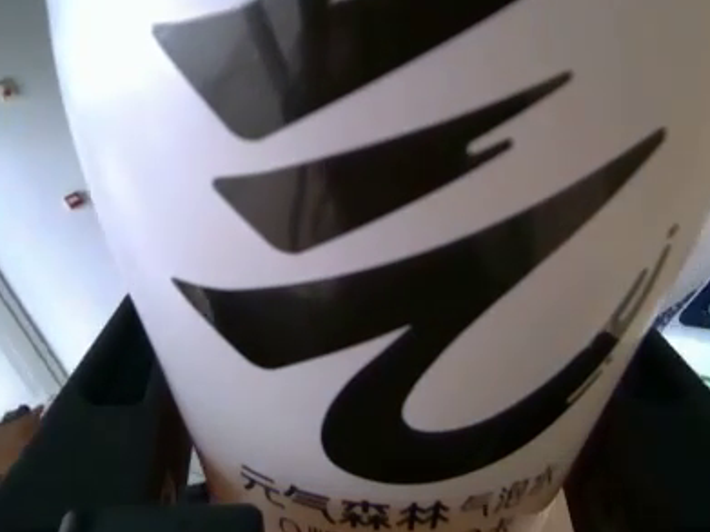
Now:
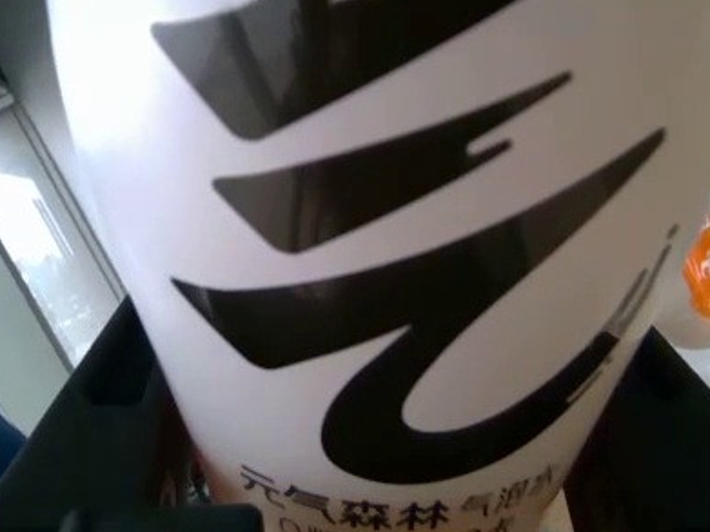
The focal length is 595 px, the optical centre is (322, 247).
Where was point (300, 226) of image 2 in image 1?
on the gripper
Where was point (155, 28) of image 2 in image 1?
on the gripper
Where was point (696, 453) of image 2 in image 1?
on the gripper
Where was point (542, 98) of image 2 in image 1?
on the gripper
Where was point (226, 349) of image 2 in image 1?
on the gripper
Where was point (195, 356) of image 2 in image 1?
on the gripper
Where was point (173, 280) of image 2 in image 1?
on the gripper
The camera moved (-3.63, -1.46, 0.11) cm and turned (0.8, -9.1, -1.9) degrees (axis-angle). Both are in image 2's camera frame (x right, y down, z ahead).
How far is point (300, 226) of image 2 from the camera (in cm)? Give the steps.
Same point in image 1: it moves with the camera, so can't triangulate
Depth by eye ≈ 5.1 cm
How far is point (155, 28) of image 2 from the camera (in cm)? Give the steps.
Same point in image 1: it moves with the camera, so can't triangulate
Depth by eye ≈ 4.7 cm
